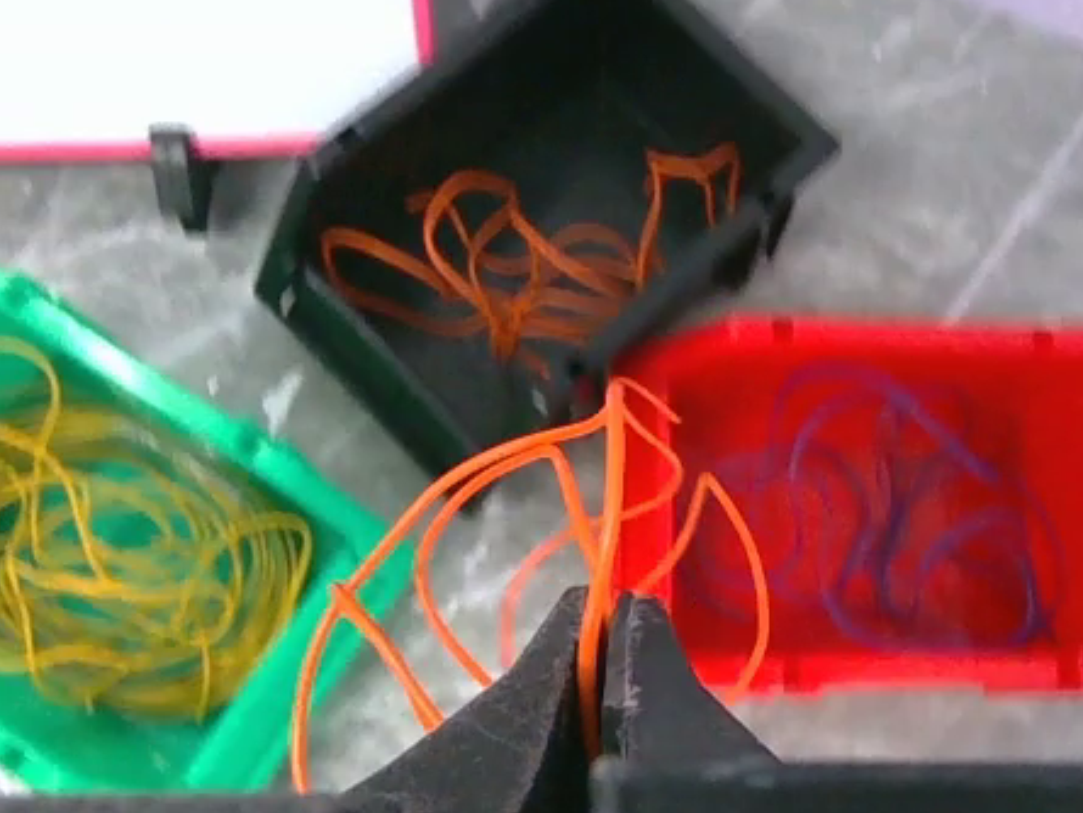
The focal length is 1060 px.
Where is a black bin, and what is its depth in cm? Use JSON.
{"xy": [597, 76], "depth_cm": 44.0}
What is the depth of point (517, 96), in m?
0.405
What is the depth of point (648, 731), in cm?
9.1
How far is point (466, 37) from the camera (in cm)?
36.3
